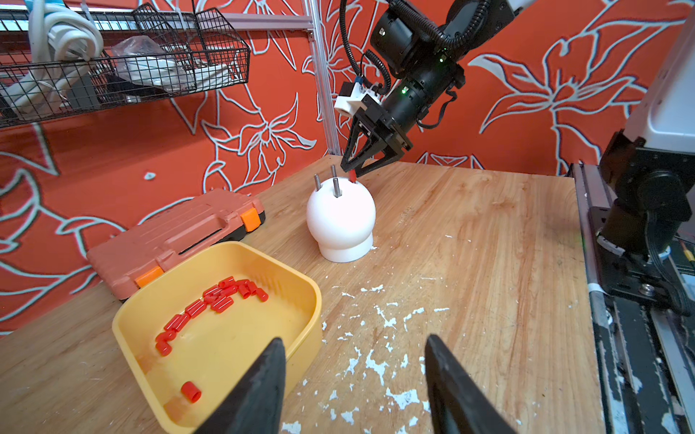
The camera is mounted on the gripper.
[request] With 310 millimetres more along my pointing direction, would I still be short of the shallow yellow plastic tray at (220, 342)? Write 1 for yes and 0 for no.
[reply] 0
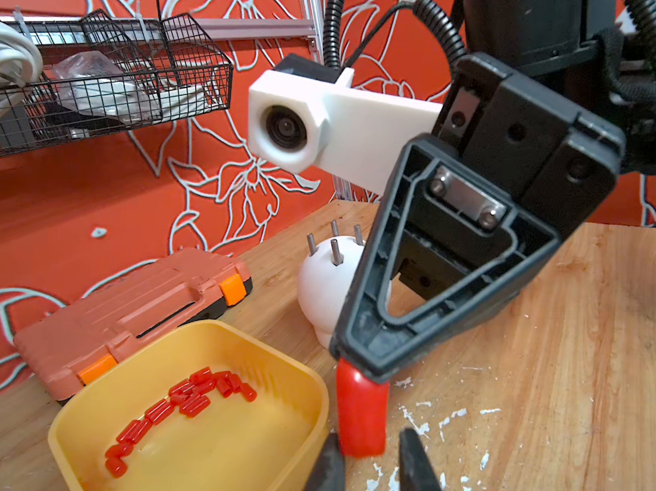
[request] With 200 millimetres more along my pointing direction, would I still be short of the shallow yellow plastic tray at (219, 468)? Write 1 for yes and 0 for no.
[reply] 0
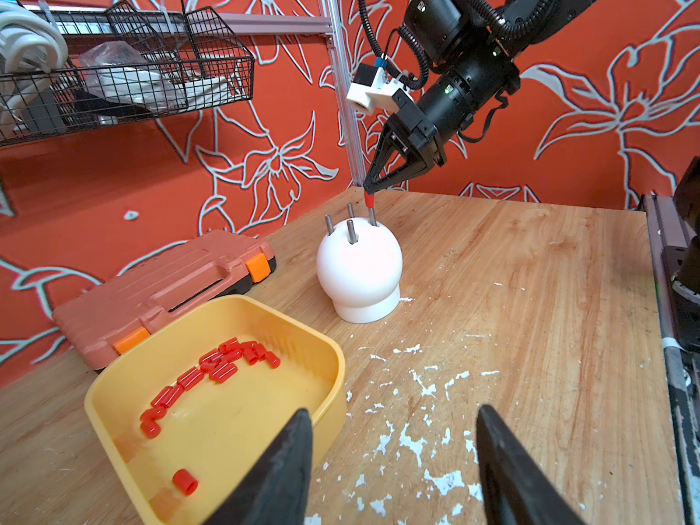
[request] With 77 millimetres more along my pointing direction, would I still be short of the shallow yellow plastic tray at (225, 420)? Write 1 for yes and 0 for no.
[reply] 1
